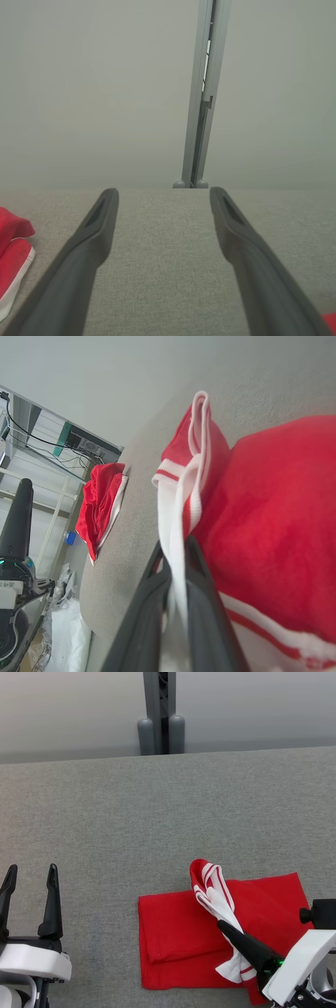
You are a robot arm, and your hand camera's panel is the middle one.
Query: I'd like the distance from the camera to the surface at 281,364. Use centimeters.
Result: around 20.6 cm
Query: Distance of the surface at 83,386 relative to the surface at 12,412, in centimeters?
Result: around 51.5 cm
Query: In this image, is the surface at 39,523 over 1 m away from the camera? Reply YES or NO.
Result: YES
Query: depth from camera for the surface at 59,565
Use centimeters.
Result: around 234.9 cm
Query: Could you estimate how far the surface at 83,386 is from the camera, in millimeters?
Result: around 889 mm
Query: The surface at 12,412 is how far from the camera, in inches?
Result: around 45.4 in
